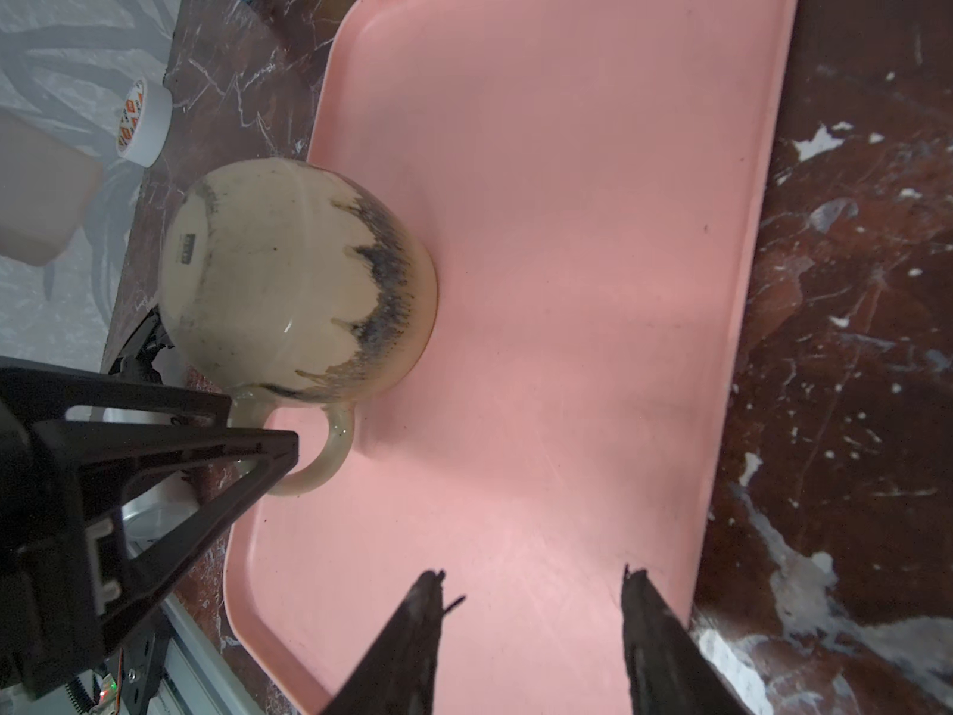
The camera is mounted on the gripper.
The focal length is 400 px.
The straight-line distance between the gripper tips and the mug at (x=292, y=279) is 4.9 inches.
